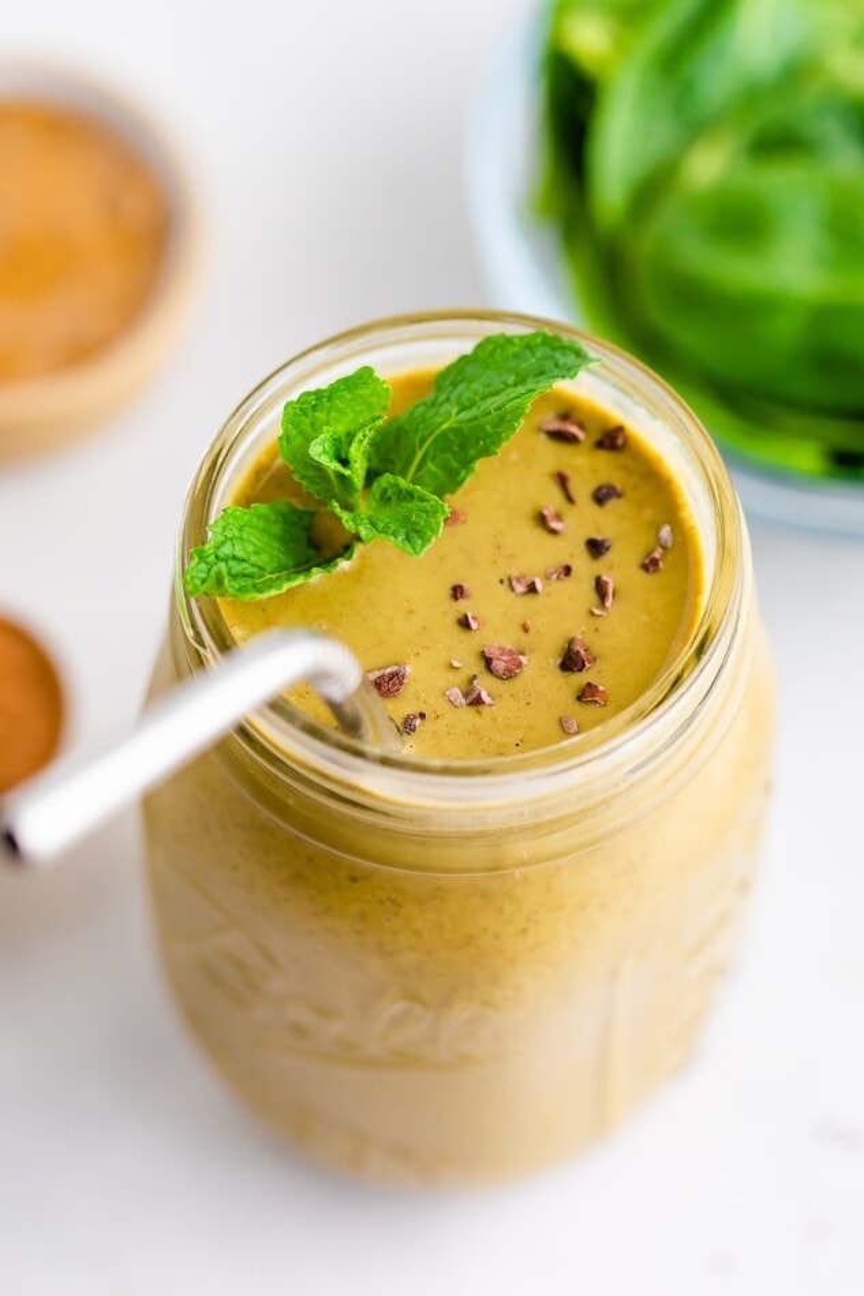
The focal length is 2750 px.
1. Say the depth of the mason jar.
347 mm.
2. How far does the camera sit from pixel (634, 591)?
361 mm.
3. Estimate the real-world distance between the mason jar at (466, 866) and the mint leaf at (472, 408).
59 mm.
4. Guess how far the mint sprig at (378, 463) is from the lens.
362 mm.
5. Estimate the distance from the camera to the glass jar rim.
332 mm.
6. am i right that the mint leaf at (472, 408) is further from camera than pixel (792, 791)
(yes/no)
No.
